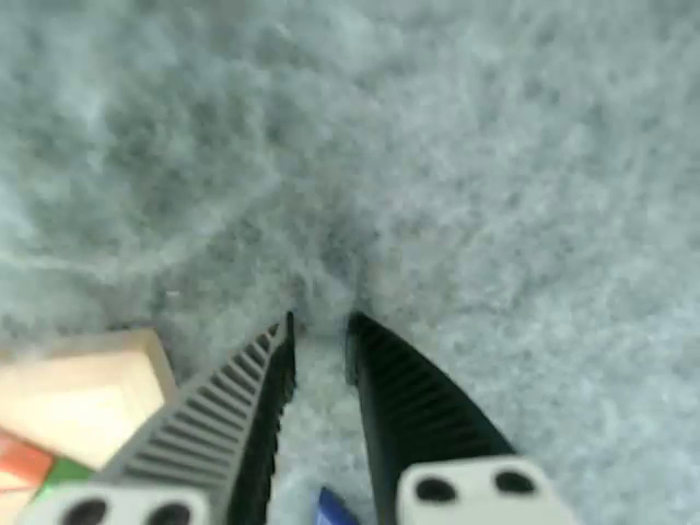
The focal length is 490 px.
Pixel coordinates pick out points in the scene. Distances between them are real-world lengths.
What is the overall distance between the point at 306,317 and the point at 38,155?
60 mm

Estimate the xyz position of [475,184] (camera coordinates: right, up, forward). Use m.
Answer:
(0.025, 0.016, 0.096)

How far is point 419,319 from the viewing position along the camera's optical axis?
0.363 ft

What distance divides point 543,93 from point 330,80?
0.124 feet

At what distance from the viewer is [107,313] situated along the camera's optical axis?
106 mm

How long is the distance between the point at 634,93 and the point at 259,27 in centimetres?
6.7

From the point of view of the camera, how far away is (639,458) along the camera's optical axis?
0.14 m

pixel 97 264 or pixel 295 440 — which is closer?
pixel 97 264

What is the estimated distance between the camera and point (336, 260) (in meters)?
0.10

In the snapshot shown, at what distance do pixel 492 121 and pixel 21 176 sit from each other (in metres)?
0.09

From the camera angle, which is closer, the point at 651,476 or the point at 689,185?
the point at 689,185

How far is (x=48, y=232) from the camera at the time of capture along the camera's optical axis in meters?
0.10

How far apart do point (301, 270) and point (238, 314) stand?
0.02 meters

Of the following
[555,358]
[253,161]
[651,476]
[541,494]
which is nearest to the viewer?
[541,494]

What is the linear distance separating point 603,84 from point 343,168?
0.05m

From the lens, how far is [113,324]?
0.353 feet

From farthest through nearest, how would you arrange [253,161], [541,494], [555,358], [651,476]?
1. [651,476]
2. [555,358]
3. [253,161]
4. [541,494]

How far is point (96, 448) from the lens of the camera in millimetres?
112

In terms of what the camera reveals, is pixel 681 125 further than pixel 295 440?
No

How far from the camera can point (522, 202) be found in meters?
0.10

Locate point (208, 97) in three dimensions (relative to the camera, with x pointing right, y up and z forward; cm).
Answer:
(-2.5, 3.0, 8.7)

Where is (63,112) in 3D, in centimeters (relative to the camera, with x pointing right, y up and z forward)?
(-5.0, 2.7, 8.7)

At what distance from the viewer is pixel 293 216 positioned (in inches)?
3.85
